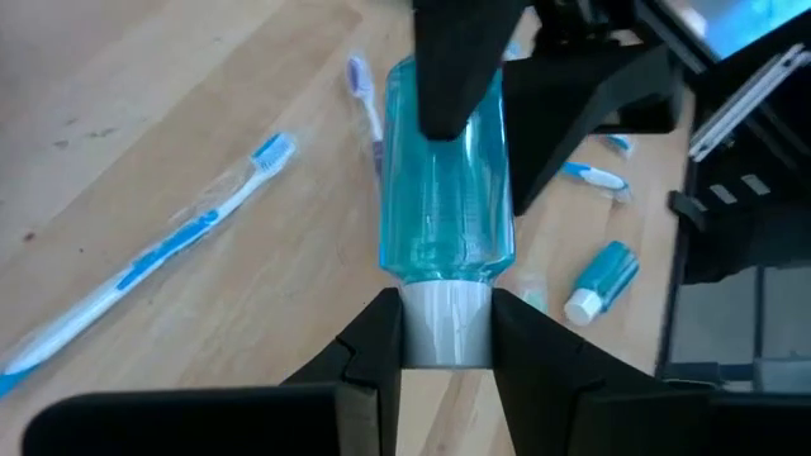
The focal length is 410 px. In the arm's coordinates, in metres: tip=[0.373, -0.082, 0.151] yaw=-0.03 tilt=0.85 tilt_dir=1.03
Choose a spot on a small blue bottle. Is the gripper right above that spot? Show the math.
Small blue bottle: pixel (446, 190)
Spot straight below the gripper: (446, 303)
Gap right in the picture ≈ -0.011 m
Gap up in the picture ≈ 0.023 m
Picture right, in the arm's axes = (cos(yaw), sin(yaw)) = (cos(-0.03), sin(-0.03)) = (1.000, -0.030)
Picture up, in the arm's axes = (-sin(yaw), cos(yaw)) = (0.030, 1.000)
Move = gap right × picture right + gap up × picture up = -0.011 × (1.000, -0.030) + 0.023 × (0.030, 1.000) = (-0.010, 0.023) m
Target = tip + move = (0.373, -0.082) + (-0.010, 0.023) = (0.363, -0.059) m
Distance to move = √((-0.010)² + 0.023²) = 0.025 m
Lined up (within 0.02 m)? 0.025 ≥ 0.02, so no
